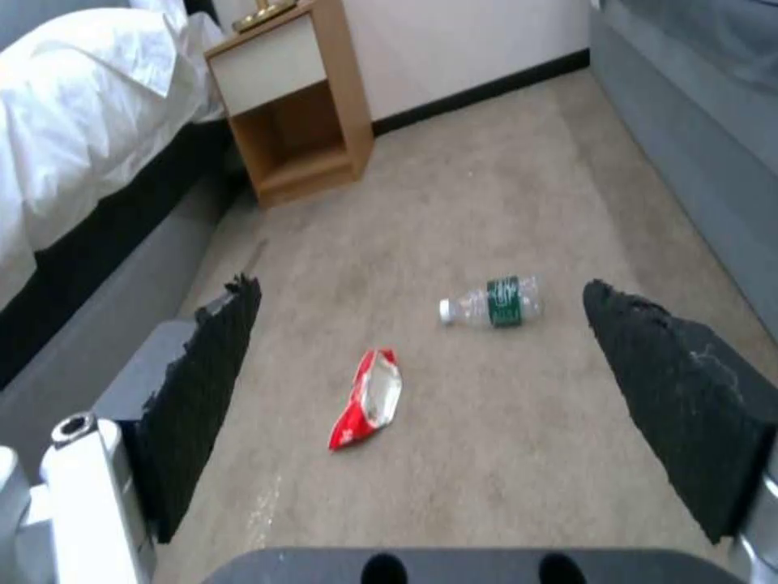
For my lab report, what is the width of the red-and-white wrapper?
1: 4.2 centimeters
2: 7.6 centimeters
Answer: 2
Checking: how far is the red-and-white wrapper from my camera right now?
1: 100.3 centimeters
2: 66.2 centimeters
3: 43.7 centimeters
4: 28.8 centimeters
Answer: 2
